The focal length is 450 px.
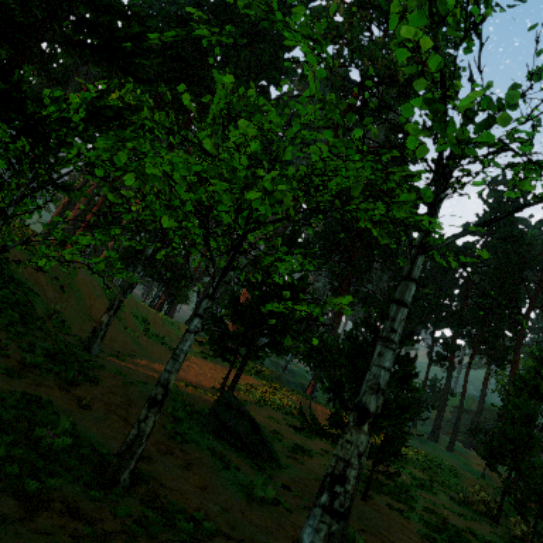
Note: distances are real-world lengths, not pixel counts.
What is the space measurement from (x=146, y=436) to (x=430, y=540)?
35.1ft

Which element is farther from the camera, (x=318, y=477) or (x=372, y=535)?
(x=318, y=477)

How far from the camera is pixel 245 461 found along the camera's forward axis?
1396cm

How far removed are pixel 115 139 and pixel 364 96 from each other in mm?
4852

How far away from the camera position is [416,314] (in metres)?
58.9

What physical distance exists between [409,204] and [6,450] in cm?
723

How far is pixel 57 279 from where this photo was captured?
24022 mm

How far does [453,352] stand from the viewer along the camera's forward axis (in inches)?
2119

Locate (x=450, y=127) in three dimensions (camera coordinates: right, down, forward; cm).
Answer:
(330, -265, 781)

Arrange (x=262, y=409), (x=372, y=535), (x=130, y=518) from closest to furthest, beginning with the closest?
(x=130, y=518), (x=372, y=535), (x=262, y=409)

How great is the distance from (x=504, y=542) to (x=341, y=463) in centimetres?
1483

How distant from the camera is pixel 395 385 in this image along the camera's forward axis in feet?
43.0

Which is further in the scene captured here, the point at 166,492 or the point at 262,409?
the point at 262,409

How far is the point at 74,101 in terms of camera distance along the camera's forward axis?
7.33 m

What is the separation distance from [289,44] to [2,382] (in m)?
9.04

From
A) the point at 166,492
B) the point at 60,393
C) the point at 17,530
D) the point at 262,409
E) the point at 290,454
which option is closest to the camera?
the point at 17,530

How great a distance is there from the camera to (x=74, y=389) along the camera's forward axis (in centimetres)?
1212

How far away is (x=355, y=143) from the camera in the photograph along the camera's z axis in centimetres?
940

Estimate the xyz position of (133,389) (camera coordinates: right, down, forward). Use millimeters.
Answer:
(-3657, 3121, 13091)

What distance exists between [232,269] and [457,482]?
96.4ft

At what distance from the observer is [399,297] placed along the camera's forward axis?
9.14 metres

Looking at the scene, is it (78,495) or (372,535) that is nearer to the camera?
(78,495)

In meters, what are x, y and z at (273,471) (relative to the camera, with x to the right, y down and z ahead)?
(0.16, 5.94, 14.34)
